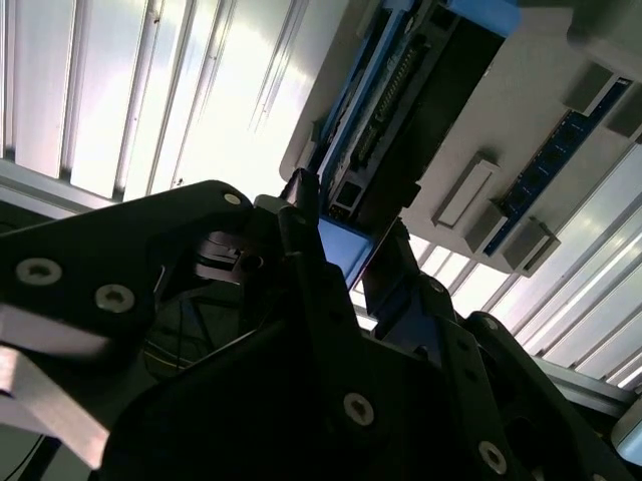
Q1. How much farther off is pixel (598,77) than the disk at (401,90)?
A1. 11.6 centimetres

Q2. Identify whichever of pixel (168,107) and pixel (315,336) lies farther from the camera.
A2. pixel (168,107)

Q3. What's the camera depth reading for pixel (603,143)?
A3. 26.2 centimetres

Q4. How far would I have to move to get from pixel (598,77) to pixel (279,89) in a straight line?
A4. 19.1 centimetres

